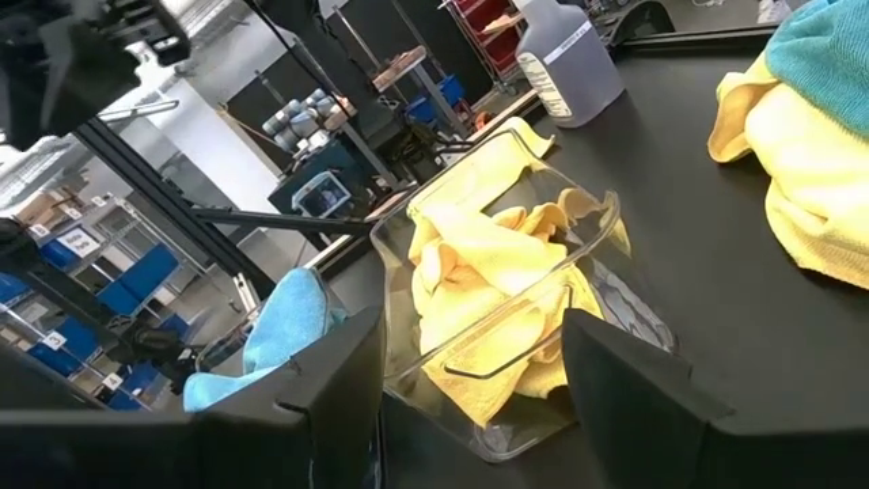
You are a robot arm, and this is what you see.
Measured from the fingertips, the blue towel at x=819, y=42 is 339 millimetres away.
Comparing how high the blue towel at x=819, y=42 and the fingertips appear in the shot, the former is higher.
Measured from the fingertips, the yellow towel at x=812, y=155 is 277 millimetres away.
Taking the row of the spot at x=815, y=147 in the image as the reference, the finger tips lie below it.
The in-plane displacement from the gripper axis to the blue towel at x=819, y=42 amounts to 243 millimetres to the right and 82 millimetres up.
